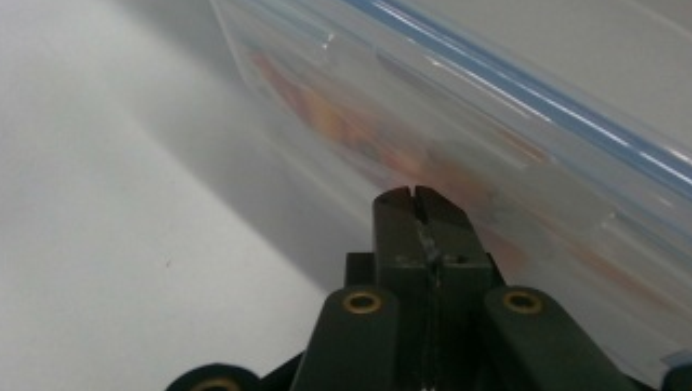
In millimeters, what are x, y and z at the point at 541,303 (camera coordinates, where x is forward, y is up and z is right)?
(71, -17, 31)

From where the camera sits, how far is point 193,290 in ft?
0.47

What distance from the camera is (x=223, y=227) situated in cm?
15.3

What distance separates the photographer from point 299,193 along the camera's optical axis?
6.20 inches

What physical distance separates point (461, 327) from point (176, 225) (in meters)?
0.11

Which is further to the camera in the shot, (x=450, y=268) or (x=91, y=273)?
(x=91, y=273)

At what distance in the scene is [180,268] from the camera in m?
0.15

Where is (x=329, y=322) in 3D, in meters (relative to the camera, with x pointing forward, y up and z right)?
(0.068, -0.019, -0.002)

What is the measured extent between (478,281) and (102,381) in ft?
0.36

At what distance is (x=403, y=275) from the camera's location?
7.8cm

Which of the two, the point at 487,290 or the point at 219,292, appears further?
the point at 219,292

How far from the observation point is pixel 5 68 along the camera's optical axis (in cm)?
19.8

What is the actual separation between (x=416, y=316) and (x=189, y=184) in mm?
109

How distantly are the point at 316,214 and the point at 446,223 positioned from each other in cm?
6.8

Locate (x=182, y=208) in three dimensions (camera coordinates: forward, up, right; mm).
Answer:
(158, -4, -54)

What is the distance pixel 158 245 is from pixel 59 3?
139 mm

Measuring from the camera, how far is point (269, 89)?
18.2cm

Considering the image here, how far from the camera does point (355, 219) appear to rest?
0.489 feet

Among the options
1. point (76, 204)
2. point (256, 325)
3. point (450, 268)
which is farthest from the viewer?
point (76, 204)

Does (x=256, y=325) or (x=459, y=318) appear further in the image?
(x=256, y=325)

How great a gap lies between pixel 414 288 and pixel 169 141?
12.5cm

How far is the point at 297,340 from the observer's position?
0.437 feet

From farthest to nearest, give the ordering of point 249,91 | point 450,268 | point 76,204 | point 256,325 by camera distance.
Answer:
point 249,91 → point 76,204 → point 256,325 → point 450,268
